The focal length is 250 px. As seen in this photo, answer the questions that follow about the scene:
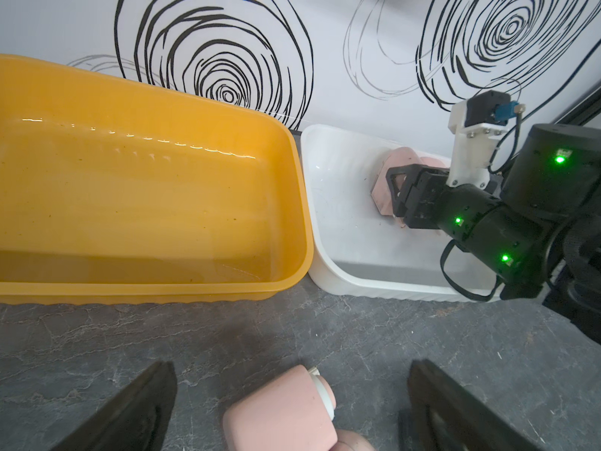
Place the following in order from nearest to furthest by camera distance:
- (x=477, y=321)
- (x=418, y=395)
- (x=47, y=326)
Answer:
1. (x=418, y=395)
2. (x=47, y=326)
3. (x=477, y=321)

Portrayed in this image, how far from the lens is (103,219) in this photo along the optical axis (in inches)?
10.53

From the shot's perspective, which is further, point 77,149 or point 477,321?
point 477,321

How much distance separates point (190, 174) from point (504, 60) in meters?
0.61

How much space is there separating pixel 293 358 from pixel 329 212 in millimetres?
204

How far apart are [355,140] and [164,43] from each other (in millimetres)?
326

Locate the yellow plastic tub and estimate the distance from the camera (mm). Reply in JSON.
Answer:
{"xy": [107, 291], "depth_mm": 176}

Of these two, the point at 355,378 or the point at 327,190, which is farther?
the point at 327,190

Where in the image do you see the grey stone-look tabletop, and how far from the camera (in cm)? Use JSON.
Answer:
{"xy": [49, 344], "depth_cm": 20.3}

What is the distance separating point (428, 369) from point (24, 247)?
0.34 meters

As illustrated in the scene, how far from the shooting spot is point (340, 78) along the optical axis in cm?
46.5

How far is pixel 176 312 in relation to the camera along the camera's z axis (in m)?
0.25

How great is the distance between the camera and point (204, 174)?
345mm

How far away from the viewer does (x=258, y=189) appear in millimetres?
366

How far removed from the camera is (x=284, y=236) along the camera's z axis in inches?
12.52

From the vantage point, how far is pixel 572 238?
0.631 feet

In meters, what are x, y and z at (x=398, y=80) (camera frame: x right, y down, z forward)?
(0.186, -0.259, 0.489)

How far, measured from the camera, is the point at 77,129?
1.003 ft

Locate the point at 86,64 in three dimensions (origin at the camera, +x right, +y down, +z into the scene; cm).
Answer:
(-32.7, -23.1, 37.2)
